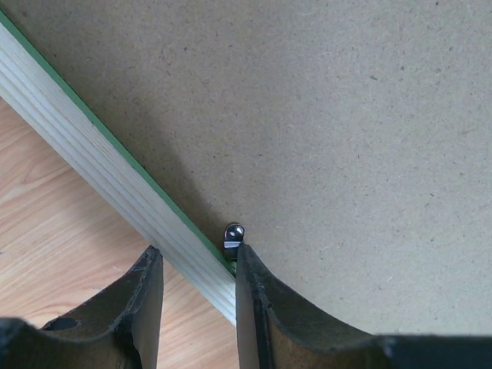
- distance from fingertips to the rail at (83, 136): 6.4 cm
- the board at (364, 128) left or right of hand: right
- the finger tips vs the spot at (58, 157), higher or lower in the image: lower
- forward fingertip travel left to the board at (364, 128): 2.2 cm
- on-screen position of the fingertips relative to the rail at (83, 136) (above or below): below
